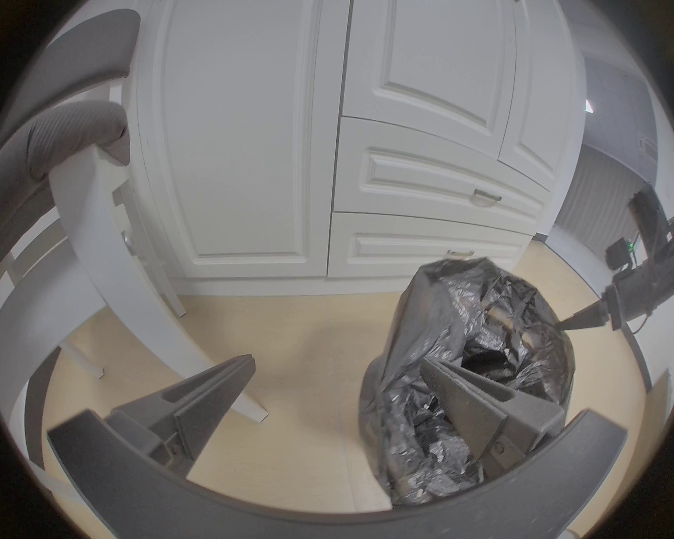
1. closer to camera: the surface at 338,324 or the surface at 386,301?
The surface at 338,324.
2. which of the surface at 254,122 and the surface at 264,314 does the camera see from farther away
The surface at 264,314.
3. I'd like the distance from the camera to the surface at 385,323.
Roughly 48.4 centimeters.
4. What's the distance to the surface at 482,169 from the camera position?
Roughly 32.7 centimeters.
5. Find the distance between the surface at 369,184 and the camera.
Roughly 34.2 centimeters.
6. Determine the distance from the surface at 264,314 to the surface at 254,122.
Roughly 44.1 centimeters.
